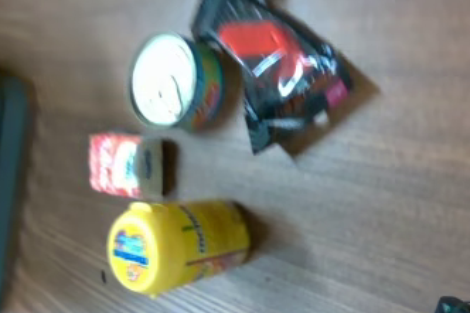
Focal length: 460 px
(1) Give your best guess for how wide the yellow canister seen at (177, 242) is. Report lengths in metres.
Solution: ~0.053 metres
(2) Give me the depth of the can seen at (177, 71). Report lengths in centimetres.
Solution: ~34.7 centimetres
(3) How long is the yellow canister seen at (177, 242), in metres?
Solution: ~0.099 metres
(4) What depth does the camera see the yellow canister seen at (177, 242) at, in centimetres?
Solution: ~29.1 centimetres
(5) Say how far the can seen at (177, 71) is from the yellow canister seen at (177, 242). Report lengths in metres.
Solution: ~0.130 metres
